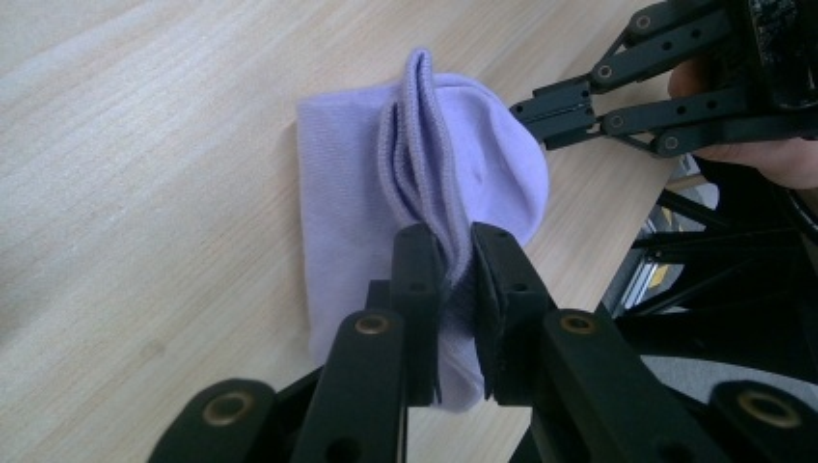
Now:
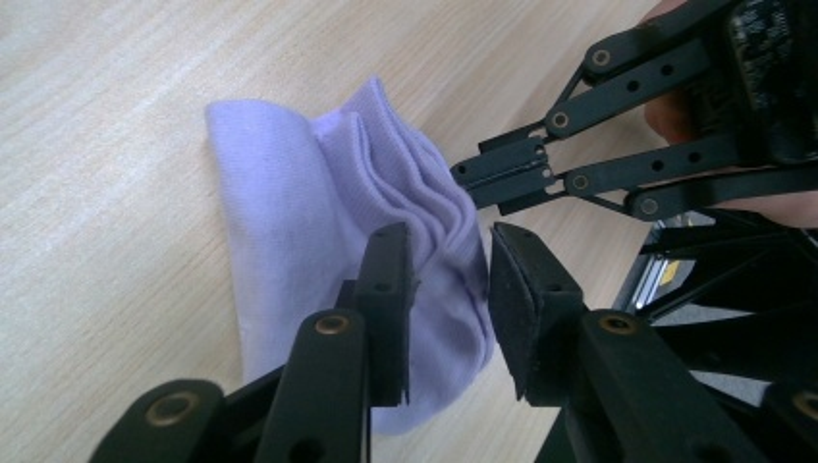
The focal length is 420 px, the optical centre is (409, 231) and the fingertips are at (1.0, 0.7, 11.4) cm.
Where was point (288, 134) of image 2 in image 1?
[383, 96]
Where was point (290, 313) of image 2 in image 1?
[383, 230]
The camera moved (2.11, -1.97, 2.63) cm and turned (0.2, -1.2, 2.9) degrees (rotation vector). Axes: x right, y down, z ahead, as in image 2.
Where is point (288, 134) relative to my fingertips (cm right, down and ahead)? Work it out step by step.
Same point in image 1: (383, 96)
Lens distortion: small
With the camera's turn undone = (383, 96) rotated by (-0.2, 1.2, -2.9) degrees = (385, 99)
Shift in x = 385 - 288 = 97 px
Pixels from centre = 385 - 409 = -24 px
Depth = (focal length · move right - pixels from centre · move ahead) / shift = (420 · 2.11 - (-24) · 2.63) / 97 = (886.2 - (-63.12)) / 97 = 949.32 / 97 = 9.8 cm
Right of the camera = (x - centre x) · depth / focal length = (288 - 409) · 9.8 / 420 = -2.8 cm
Down from the camera = (y - centre y) · depth / focal length = (134 - 231) · 9.8 / 420 = -2.3 cm
Offset = (right, down, depth) - fingertips = (-2.8, -2.3, 9.8) - (1.0, 0.7, 11.4) = (-3.8, -3.0, -1.6) cm
Between the fingers? no
